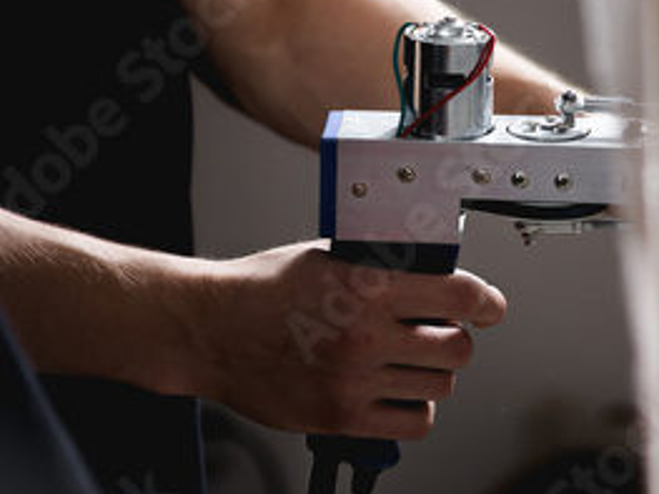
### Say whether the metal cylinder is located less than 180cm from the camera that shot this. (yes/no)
yes

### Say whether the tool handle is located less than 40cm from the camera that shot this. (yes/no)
no

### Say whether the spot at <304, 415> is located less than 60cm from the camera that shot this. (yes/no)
no

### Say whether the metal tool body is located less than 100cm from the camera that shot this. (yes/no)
yes

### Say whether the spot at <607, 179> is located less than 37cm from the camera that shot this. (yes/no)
no

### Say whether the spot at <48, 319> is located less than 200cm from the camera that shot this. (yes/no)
yes

